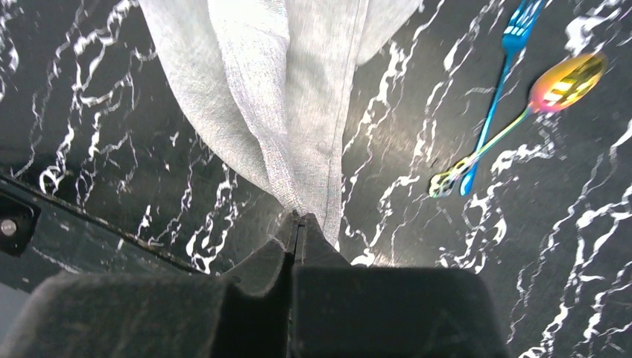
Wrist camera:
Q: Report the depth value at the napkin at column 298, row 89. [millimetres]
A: Depth: 342 mm.
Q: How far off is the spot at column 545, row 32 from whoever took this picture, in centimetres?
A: It's about 33 cm away.
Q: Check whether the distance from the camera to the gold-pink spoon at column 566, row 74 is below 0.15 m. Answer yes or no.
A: No
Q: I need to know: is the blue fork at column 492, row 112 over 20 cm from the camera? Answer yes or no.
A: Yes
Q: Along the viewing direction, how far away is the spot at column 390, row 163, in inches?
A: 14 in or so.
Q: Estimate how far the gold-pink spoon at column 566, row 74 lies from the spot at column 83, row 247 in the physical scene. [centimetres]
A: approx 58 cm
